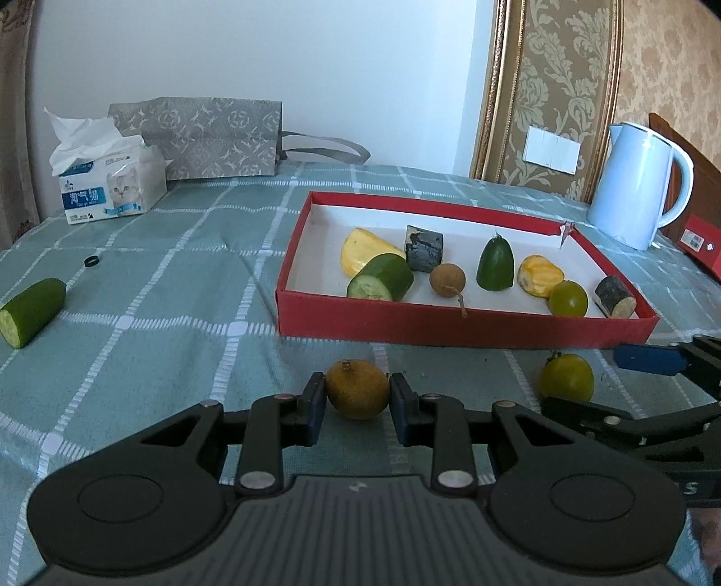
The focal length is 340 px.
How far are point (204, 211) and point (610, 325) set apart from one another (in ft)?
1.395

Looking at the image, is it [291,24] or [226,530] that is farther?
[291,24]

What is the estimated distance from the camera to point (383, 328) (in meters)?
0.201

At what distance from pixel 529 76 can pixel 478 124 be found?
0.620ft

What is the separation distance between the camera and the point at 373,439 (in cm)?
15.2

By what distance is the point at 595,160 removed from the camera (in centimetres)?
68.8

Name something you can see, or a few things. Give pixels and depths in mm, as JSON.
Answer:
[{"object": "tabletop", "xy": [180, 280], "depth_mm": 242}]

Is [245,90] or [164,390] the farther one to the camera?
[245,90]

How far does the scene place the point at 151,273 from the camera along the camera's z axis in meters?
0.246

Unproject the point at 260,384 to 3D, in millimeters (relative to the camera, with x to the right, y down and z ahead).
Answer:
(-52, 45, 172)

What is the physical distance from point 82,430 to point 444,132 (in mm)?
856

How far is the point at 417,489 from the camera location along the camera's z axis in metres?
0.058

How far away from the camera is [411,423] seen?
0.098 meters

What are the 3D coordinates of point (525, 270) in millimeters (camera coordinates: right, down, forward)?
(151, -27, 277)

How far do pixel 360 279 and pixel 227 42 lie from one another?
73.5 cm

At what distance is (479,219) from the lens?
358 mm

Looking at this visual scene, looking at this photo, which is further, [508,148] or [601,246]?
[508,148]

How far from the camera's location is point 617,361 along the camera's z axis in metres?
0.207
